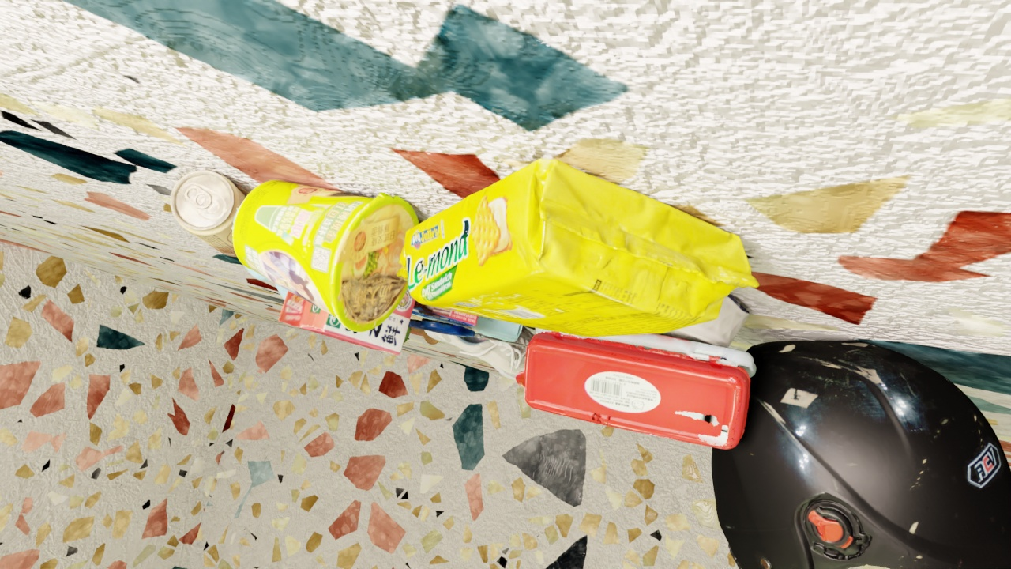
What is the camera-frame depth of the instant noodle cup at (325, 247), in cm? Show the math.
Opposite edges: (232, 235), (403, 266)
Physical size parallel to the image plane ≈ 14.2 cm
Size in pixels = √((403 − 232)² + (266 − 235)²) = 174 px
Focal length ≈ 720 px
Distance = focal length × physical size ÷ size in pixels = 720 × 14.2 ÷ 174 = 58.8 cm
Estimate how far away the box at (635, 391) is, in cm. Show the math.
Opposite edges: (526, 356), (748, 404)
Physical size parallel to the image plane ≈ 21.2 cm
Size in pixels = √((748 − 526)² + (404 − 356)²) = 227 px
Distance = focal length × physical size ÷ size in pixels = 720 × 21.2 ÷ 227 = 67.2 cm
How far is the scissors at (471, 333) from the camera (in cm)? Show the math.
Opposite edges: (409, 326), (522, 331)
Physical size parallel to the image plane ≈ 13.9 cm
Size in pixels = √((522 − 409)² + (331 − 326)²) = 113 px
Distance = focal length × physical size ÷ size in pixels = 720 × 13.9 ÷ 113 = 88.6 cm
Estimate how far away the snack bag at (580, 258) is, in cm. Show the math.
Opposite edges: (429, 217), (756, 286)
Physical size parallel to the image plane ≈ 23.7 cm
Size in pixels = √((756 − 429)² + (286 − 217)²) = 334 px
Distance = focal length × physical size ÷ size in pixels = 720 × 23.7 ÷ 334 = 51.1 cm
